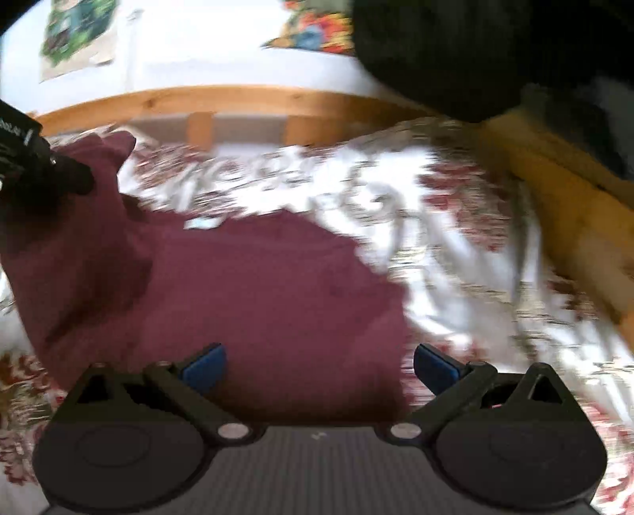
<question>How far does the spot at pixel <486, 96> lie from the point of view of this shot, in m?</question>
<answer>Approximately 0.258 meters.</answer>
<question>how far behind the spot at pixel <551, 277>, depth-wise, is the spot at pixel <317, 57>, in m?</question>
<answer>Around 0.183 meters deeper.</answer>
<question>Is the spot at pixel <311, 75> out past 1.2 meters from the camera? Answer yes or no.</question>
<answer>no</answer>
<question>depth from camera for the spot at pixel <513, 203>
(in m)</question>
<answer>0.355 meters.</answer>
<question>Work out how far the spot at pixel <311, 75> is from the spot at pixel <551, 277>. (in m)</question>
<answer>That's roughly 0.547 meters.</answer>
